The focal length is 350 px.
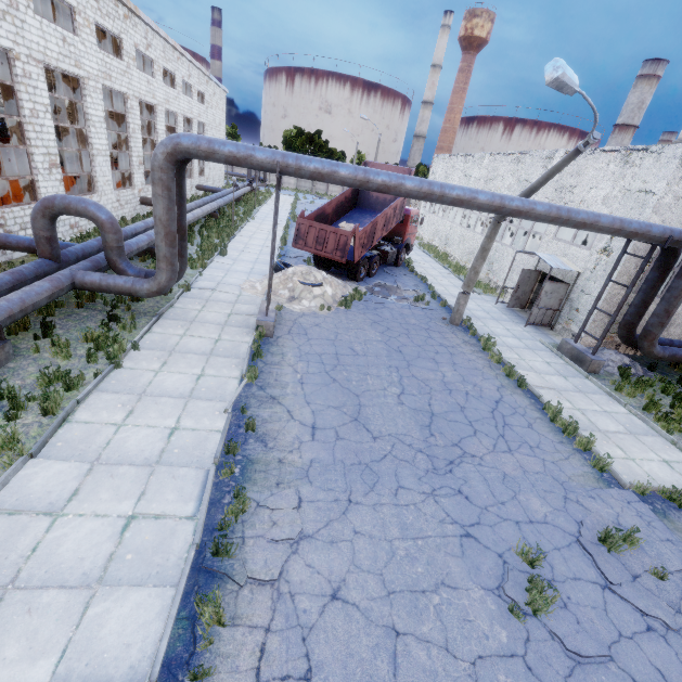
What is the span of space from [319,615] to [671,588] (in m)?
5.92

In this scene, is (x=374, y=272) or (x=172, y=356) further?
(x=374, y=272)

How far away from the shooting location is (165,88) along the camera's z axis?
83.7 feet

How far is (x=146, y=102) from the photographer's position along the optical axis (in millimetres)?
23217

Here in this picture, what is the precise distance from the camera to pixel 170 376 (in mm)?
8574

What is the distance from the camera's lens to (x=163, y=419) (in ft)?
23.8

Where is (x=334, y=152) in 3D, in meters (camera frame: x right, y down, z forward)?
(-1.29, -36.48, 67.22)

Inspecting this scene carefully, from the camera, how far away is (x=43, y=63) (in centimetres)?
1404

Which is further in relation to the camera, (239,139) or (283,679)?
(239,139)

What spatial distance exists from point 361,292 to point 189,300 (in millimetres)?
7494

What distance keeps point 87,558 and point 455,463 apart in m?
6.63

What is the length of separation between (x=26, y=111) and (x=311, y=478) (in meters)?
17.5

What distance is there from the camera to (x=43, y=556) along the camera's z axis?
4.64m

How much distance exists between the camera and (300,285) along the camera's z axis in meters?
14.7

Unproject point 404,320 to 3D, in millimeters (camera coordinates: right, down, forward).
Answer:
(2718, -881, 14783)

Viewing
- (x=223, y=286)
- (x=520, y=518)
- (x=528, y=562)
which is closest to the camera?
(x=528, y=562)

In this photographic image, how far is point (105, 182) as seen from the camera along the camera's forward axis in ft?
62.7

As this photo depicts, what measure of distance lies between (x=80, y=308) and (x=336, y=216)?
13163mm

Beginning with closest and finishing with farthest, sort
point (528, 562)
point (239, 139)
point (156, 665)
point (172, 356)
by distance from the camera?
1. point (156, 665)
2. point (528, 562)
3. point (172, 356)
4. point (239, 139)

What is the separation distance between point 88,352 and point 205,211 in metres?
17.6

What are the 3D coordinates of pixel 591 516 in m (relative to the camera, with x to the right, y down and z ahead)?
(4.90, 3.44, 6.79)

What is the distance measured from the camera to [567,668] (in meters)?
4.53

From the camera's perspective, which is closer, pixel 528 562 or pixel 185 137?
pixel 528 562
